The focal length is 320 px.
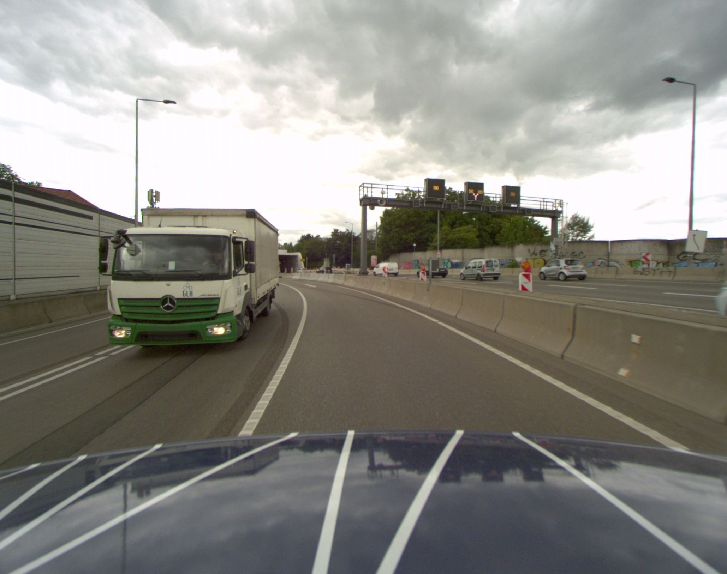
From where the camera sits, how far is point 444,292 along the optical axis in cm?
1008

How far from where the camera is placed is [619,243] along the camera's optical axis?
3270 cm

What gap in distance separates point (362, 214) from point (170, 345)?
752 inches

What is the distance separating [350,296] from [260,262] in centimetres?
915

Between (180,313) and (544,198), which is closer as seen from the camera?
(180,313)

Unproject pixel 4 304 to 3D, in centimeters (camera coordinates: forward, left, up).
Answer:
(1067, 1242, -60)

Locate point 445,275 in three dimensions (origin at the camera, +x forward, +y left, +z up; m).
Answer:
(32.52, -8.02, 1.22)

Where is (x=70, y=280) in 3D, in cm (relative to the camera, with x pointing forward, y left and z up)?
(1385, 1312, 29)

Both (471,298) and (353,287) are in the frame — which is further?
(353,287)

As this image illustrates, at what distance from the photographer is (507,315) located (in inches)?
263

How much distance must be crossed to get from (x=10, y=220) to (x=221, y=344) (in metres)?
11.4

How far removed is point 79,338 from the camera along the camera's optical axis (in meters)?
8.82

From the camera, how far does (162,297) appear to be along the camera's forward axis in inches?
224

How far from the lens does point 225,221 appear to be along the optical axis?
7329mm

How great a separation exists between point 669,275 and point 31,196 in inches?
1234

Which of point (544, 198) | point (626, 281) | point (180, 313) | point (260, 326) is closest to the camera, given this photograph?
point (180, 313)

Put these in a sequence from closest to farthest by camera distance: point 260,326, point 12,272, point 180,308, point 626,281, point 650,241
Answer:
point 180,308 < point 260,326 < point 12,272 < point 626,281 < point 650,241

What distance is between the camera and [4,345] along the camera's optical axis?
815 centimetres

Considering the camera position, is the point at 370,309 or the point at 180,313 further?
the point at 370,309

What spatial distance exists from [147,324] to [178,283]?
92cm

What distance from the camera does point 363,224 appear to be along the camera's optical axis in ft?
76.8

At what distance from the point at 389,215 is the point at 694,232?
53.2 meters

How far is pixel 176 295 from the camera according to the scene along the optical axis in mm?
5720
